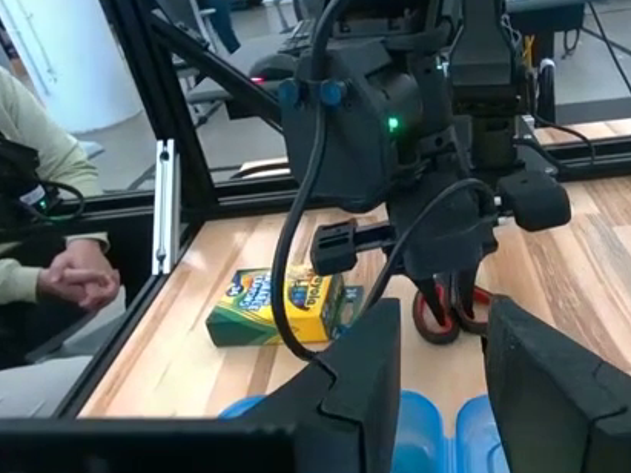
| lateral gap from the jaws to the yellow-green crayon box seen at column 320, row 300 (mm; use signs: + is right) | -69 |
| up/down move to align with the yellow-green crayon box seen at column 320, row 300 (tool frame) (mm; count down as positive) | 137 |
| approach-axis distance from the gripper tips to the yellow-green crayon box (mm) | 263 |
